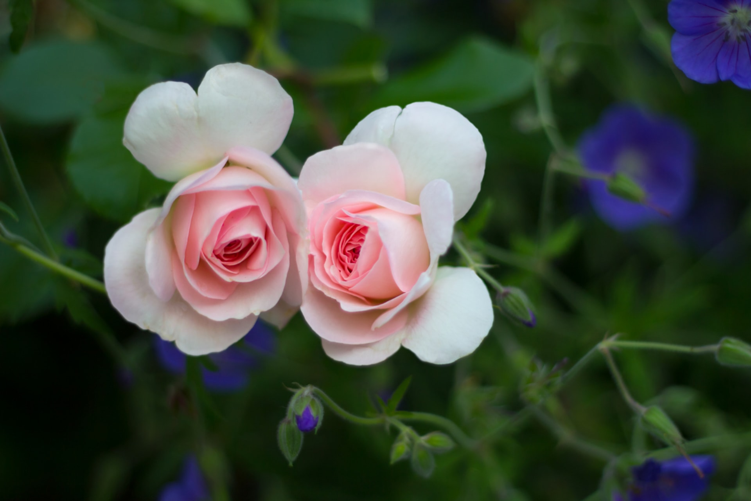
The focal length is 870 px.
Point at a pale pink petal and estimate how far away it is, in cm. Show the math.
Location: (154, 308)
Edges: (107, 243), (221, 350)
Span in pixels = √((221 − 107)² + (350 − 243)²) = 156 px
True span ≈ 4.2 cm
Depth = focal length × true span ÷ span in pixels = 870 × 4.2 ÷ 156 = 23.4 cm
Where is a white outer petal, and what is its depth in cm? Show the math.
Location: (207, 120)
Edges: (123, 141), (290, 98)
Span in pixels = √((290 − 123)² + (141 − 98)²) = 172 px
True span ≈ 4.7 cm
Depth = focal length × true span ÷ span in pixels = 870 × 4.7 ÷ 172 = 23.8 cm
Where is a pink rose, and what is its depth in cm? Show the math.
Location: (210, 213)
Edges: (197, 352), (224, 66)
Span in pixels = √((224 − 197)² + (352 − 66)²) = 287 px
True span ≈ 7.8 cm
Depth = focal length × true span ÷ span in pixels = 870 × 7.8 ÷ 287 = 23.6 cm
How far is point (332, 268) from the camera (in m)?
0.233
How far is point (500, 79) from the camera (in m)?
0.336
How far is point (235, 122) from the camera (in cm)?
23.6
